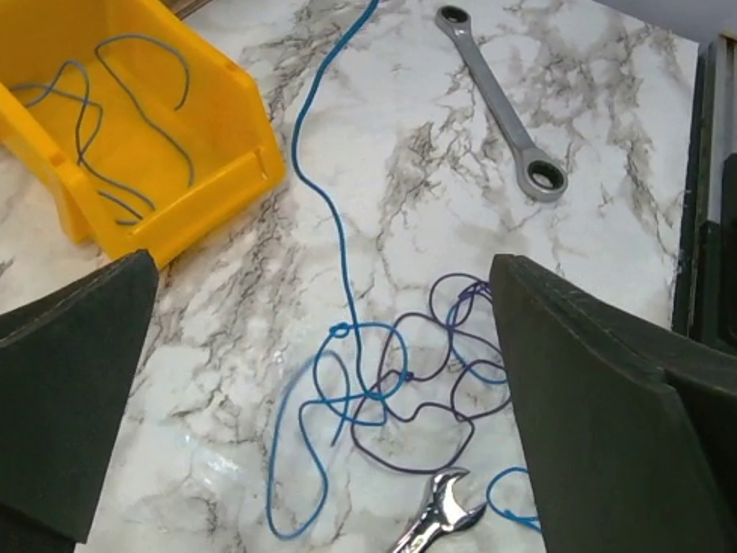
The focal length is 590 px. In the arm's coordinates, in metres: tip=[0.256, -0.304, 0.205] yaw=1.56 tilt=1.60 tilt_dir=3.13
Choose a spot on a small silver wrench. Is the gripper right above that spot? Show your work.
Small silver wrench: at (544, 182)
Going straight down, the gripper lands at: (277, 487)
Gap right in the image ≈ 0.186 m
Gap up in the image ≈ 0.224 m
Image right, in the arm's axes = (cos(yaw), sin(yaw)) = (cos(1.56), sin(1.56)) = (0.011, 1.000)
Image up, in the arm's axes = (-sin(yaw), cos(yaw)) = (-1.000, 0.011)
Move = gap right × image right + gap up × image up = 0.186 × (0.011, 1.000) + 0.224 × (-1.000, 0.011) = (-0.222, 0.188) m
Goal = tip + move = (0.256, -0.304) + (-0.222, 0.188) = (0.034, -0.116) m
Distance to move = √((-0.222)² + 0.188²) = 0.291 m
Lined up (within 0.02 m)? 0.291 ≥ 0.02, so no
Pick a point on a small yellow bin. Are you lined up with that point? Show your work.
Small yellow bin: at (154, 186)
Going straight down, the gripper lands at: (277, 487)
Gap right in the image ≈ -0.093 m
Gap up in the image ≈ 0.172 m
Image right, in the arm's axes = (cos(yaw), sin(yaw)) = (cos(1.56), sin(1.56)) = (0.011, 1.000)
Image up, in the arm's axes = (-sin(yaw), cos(yaw)) = (-1.000, 0.011)
Move = gap right × image right + gap up × image up = -0.093 × (0.011, 1.000) + 0.172 × (-1.000, 0.011) = (-0.173, -0.091) m
Goal = tip + move = (0.256, -0.304) + (-0.173, -0.091) = (0.083, -0.395) m
Distance to move = √((-0.173)² + (-0.091)²) = 0.195 m
Lined up (within 0.02 m)? 0.195 ≥ 0.02, so no
